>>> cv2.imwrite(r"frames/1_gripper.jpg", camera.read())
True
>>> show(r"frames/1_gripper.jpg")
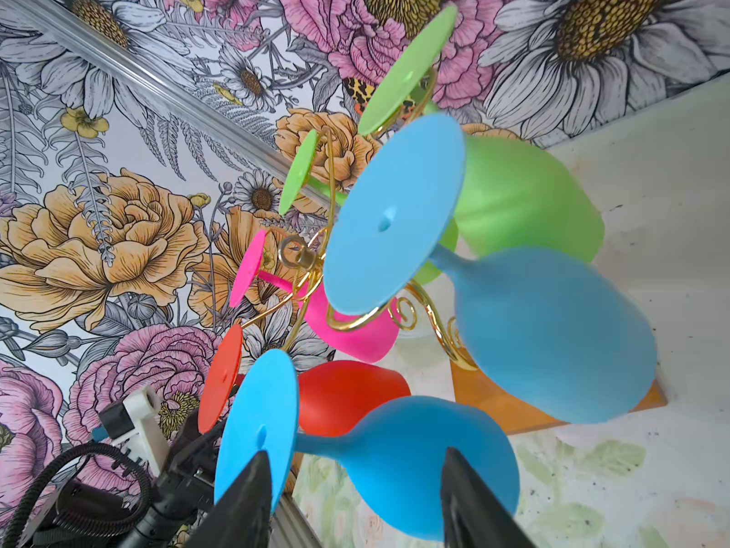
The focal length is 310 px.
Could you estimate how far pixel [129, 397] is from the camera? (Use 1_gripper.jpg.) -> 31.8cm.
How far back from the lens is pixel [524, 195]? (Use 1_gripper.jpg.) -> 20.5cm.
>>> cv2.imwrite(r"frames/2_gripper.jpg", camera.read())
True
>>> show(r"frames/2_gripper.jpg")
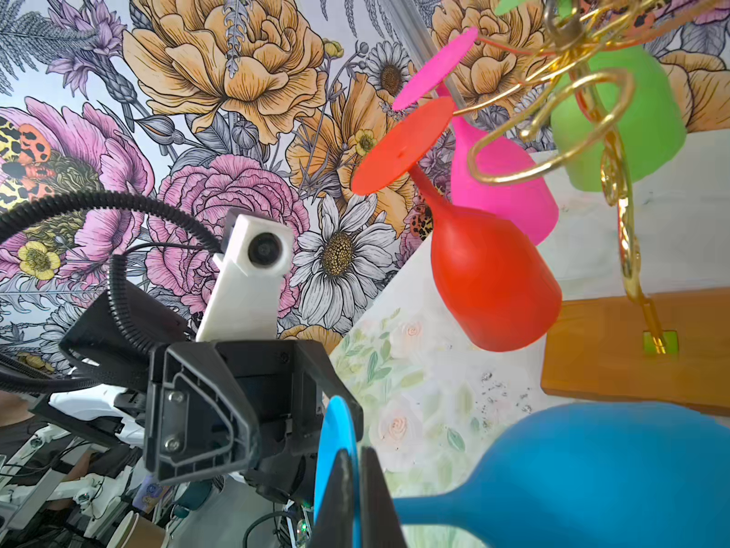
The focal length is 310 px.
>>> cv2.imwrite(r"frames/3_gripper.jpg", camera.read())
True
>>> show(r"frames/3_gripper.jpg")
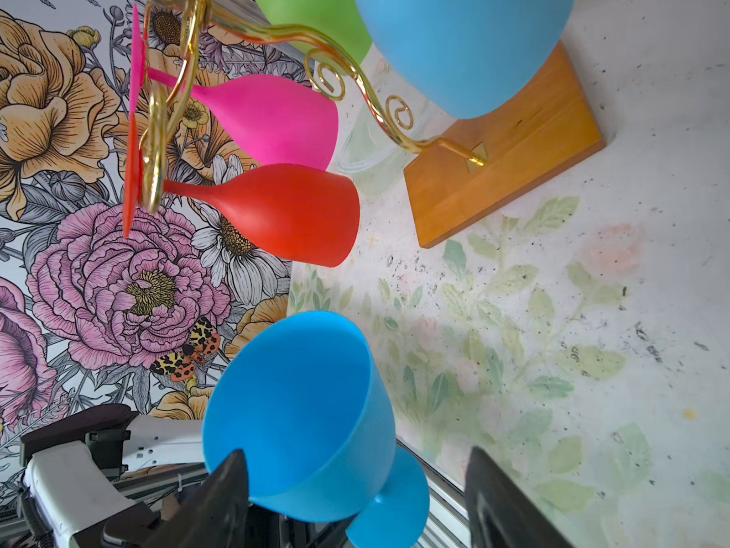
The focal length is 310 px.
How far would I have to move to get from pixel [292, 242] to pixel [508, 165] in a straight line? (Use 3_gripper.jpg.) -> 24.5cm.
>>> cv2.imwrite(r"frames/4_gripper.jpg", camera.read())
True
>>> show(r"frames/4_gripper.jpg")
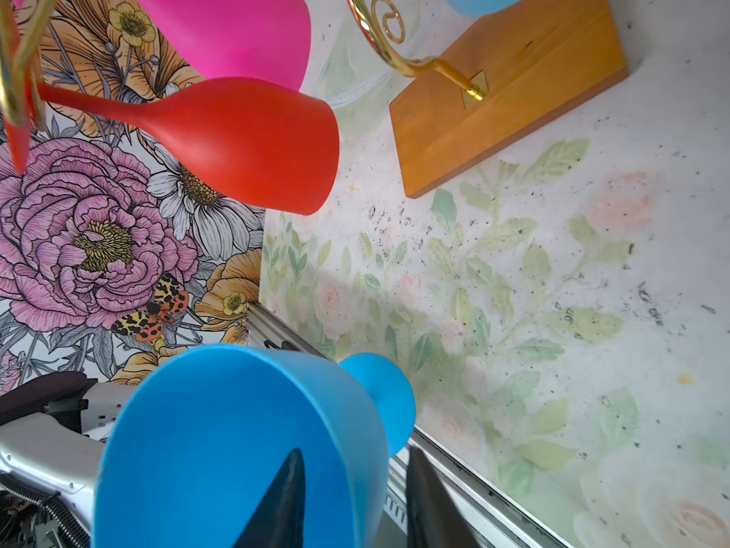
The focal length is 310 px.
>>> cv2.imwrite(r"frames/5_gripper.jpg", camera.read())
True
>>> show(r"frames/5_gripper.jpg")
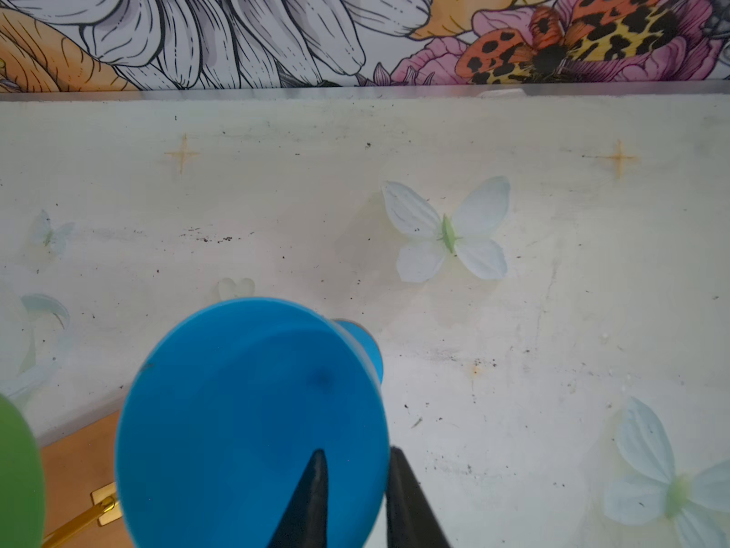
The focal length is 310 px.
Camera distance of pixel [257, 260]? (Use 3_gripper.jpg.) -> 79.3cm.
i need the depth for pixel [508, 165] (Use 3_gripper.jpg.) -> 34.0cm.
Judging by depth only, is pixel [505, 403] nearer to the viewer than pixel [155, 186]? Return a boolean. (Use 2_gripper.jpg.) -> True
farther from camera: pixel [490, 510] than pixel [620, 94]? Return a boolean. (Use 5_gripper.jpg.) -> False
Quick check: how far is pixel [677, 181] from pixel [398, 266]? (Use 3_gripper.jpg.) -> 31.0cm.
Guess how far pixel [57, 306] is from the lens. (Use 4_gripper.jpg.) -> 55.7cm.
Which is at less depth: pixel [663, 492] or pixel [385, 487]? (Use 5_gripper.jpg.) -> Pixel [385, 487].
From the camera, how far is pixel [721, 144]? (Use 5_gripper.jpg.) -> 25.4cm.
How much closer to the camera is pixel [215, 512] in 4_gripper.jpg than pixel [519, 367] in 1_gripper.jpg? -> 2.8cm.
